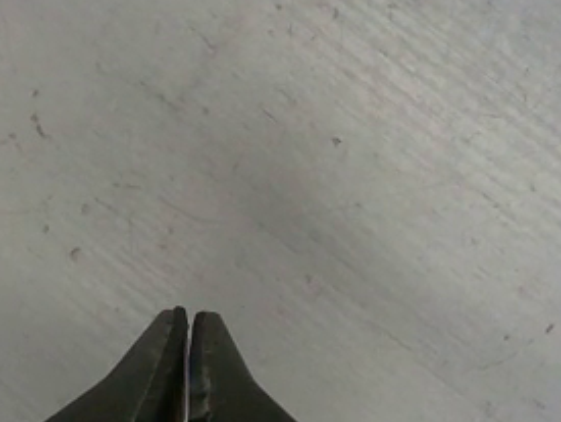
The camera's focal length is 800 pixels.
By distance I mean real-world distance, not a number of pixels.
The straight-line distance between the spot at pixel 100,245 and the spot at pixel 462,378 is 98mm.
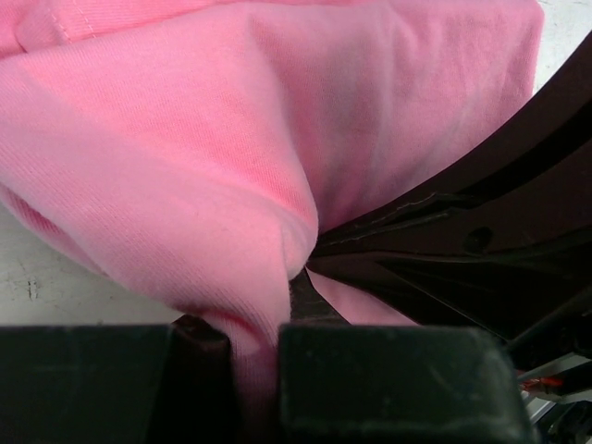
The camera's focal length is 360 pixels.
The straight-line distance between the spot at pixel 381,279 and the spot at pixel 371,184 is 45mm.
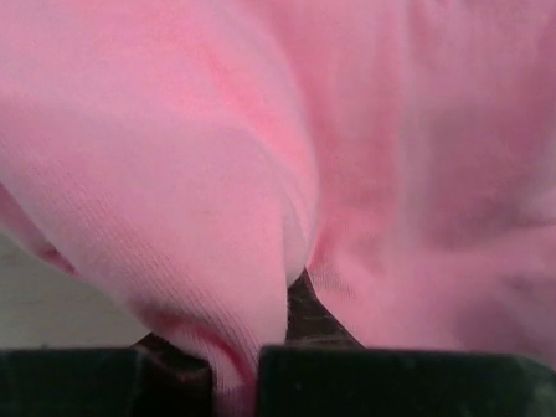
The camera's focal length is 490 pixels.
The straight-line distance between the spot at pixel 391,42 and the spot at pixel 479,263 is 89mm.
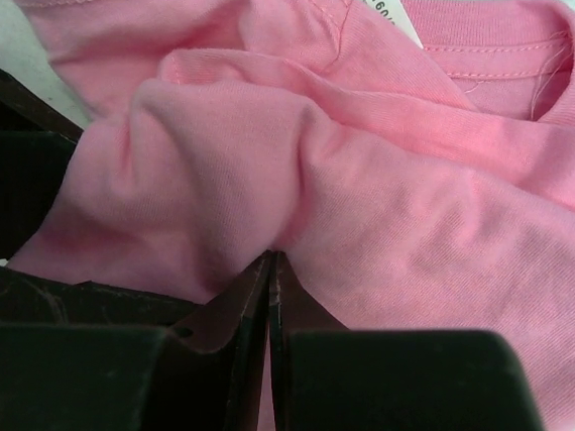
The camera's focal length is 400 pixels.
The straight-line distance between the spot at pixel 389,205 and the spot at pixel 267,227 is 38mm.
